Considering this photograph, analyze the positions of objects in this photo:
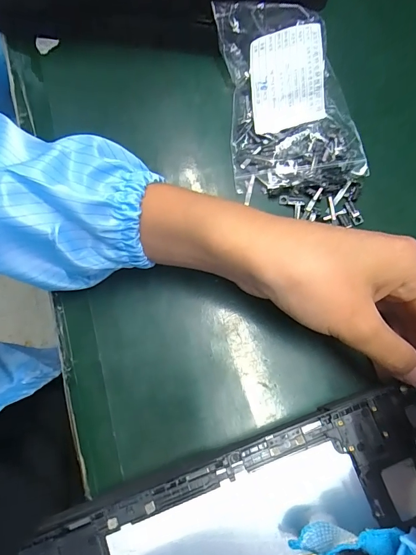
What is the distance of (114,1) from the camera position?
26.7 centimetres

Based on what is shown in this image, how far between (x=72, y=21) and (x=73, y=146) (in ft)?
0.516

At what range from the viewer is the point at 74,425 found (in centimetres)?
23.1

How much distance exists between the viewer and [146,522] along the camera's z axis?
0.623 ft

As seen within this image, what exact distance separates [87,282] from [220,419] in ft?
0.400

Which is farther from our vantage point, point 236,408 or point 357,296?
point 236,408

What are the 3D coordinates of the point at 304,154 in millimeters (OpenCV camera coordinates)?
(68, -86, 261)

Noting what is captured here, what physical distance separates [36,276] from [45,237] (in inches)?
1.36

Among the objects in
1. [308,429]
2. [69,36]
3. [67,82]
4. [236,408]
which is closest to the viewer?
[308,429]

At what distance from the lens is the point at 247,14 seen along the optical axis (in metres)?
0.272

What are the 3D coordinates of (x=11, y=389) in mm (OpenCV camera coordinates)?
(-169, 97, 317)

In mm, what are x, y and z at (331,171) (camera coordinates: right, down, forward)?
(88, -75, 264)

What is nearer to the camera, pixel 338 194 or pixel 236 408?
pixel 236 408

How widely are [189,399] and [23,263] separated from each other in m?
0.127

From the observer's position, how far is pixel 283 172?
265 mm

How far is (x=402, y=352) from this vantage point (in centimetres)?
19.1

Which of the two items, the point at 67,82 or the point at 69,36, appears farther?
the point at 67,82

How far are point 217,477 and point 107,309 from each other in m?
0.127

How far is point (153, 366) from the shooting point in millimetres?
235

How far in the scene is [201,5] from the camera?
0.271 m

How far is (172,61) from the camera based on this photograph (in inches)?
11.87

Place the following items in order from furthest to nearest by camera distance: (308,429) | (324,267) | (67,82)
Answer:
(67,82) > (308,429) > (324,267)

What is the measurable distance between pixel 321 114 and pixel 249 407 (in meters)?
0.205
